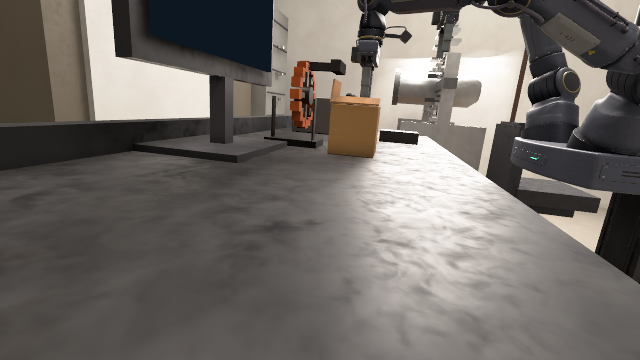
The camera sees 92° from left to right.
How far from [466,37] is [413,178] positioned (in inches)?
156.18

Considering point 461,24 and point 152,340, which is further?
point 461,24

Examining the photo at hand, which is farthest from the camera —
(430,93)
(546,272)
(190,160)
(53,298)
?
(430,93)

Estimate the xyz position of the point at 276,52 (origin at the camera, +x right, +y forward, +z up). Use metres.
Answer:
(-0.431, 3.057, 1.264)

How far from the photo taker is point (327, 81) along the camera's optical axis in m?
4.241

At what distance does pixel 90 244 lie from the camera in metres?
0.244

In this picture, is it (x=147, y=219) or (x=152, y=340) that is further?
(x=147, y=219)

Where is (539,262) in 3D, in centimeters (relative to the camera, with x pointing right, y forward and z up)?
(19.2, 27.0, -7.2)

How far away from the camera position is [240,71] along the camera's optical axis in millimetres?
785

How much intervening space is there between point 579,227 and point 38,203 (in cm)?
394.7

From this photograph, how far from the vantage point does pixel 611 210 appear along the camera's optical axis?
929 mm

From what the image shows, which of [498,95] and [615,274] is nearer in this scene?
[615,274]

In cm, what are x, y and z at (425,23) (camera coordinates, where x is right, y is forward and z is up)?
(131.0, 383.0, 194.3)

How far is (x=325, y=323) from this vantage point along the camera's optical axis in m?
0.174

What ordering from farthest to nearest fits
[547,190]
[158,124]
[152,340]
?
[547,190] > [158,124] > [152,340]

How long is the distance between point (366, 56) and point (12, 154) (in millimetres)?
687

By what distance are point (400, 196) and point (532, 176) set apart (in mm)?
4331

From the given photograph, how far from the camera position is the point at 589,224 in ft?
10.309

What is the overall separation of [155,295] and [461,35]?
4423mm

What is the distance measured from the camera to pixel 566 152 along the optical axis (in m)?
0.725

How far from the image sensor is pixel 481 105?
12.740ft

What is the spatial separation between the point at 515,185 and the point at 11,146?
7.860 ft

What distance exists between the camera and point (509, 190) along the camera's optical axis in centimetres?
208.6
